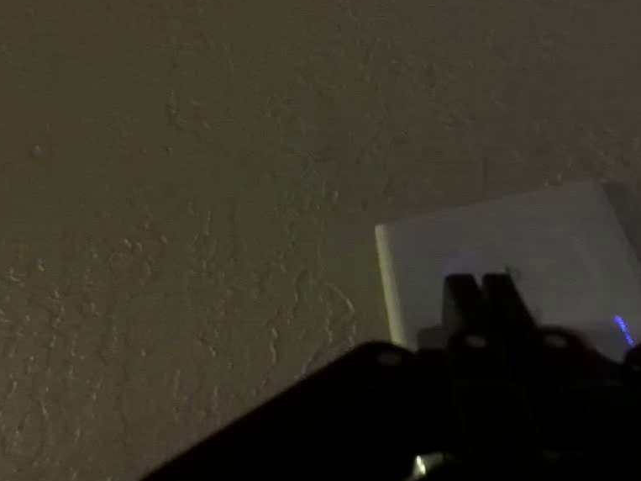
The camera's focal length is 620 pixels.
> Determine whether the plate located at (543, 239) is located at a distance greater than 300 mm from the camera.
No.
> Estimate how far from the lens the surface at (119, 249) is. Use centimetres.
25.0
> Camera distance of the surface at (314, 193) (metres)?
0.240
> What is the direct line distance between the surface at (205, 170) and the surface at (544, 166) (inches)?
5.4
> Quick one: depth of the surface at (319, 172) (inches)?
9.7
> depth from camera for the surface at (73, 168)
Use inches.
11.3
